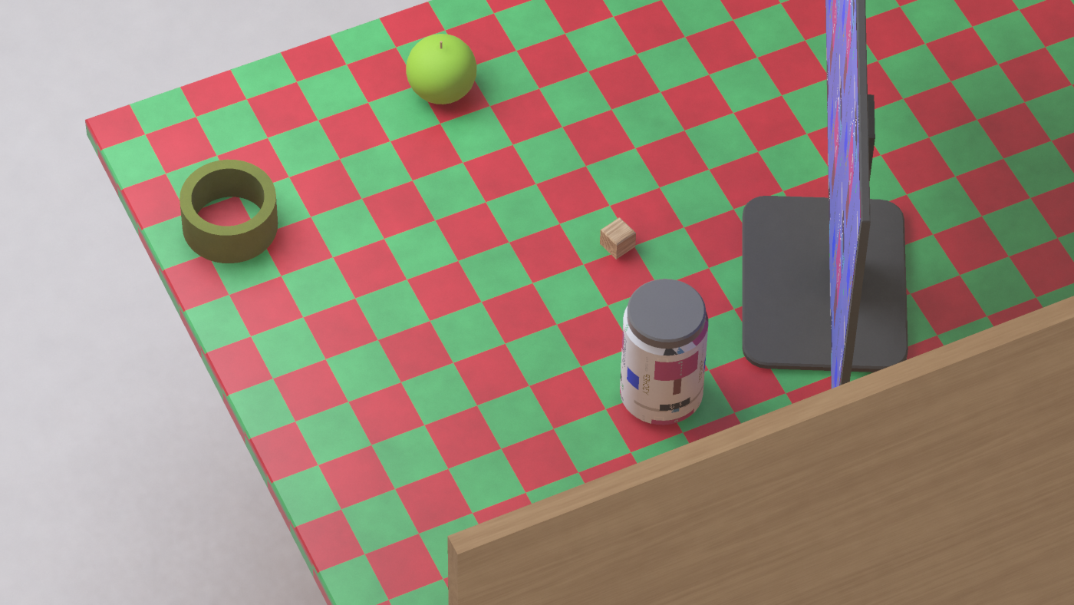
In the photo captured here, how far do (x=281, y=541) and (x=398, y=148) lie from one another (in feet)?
2.06

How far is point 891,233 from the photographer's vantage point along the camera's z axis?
419.1 centimetres

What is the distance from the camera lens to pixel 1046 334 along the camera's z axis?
3.46 meters

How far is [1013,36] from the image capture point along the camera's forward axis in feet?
14.32

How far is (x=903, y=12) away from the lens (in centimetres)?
438.4

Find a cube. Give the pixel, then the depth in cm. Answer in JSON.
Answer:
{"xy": [617, 238], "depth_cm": 416.1}

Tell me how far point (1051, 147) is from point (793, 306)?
36.1cm

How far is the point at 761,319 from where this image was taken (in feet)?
13.53

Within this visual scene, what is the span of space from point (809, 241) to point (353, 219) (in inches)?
18.86

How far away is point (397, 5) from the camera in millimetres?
5173

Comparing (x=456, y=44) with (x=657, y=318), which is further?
(x=456, y=44)

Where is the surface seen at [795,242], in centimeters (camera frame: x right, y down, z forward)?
(27.1, -6.3, 418.2)

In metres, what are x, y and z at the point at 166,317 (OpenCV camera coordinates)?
(-0.452, 0.018, 4.872)

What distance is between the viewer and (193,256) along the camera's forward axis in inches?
164.32

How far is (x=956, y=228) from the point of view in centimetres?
420.8

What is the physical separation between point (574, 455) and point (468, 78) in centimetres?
46.9

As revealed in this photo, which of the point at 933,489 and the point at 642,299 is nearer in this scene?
the point at 933,489

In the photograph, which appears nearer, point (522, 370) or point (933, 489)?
point (933, 489)
